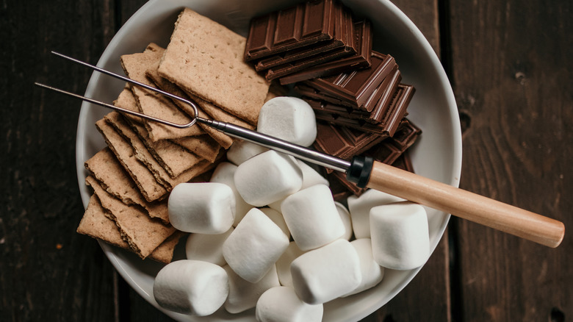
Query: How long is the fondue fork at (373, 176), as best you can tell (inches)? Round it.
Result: about 11 in
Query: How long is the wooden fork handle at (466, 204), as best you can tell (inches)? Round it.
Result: about 4 in
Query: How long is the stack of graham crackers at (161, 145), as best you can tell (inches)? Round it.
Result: about 5 in
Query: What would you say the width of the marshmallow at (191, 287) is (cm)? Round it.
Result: about 3 cm
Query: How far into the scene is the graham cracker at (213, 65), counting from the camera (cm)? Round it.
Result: about 30 cm
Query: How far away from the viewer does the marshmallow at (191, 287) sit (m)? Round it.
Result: about 0.28 m
